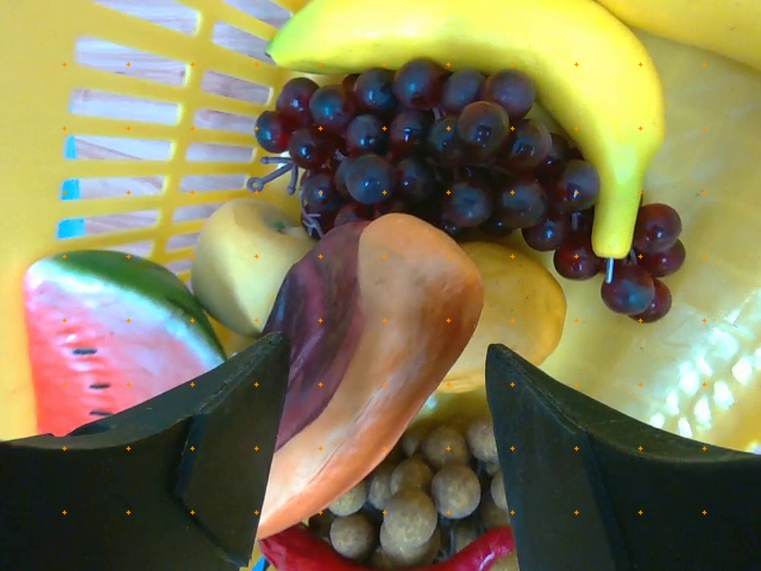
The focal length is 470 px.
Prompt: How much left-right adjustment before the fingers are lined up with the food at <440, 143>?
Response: 1.8 centimetres right.

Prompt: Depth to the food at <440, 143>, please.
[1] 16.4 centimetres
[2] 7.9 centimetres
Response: [1] 16.4 centimetres

